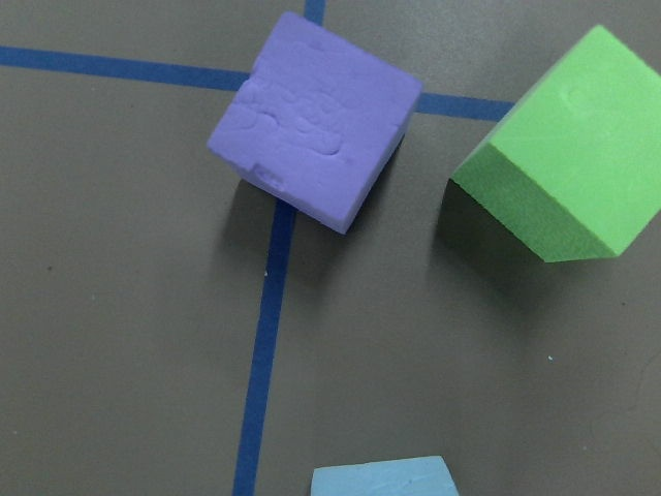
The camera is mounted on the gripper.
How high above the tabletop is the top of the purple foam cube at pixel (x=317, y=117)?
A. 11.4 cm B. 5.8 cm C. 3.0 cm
B
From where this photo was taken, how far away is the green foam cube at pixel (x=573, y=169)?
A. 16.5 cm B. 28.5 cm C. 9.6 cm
A
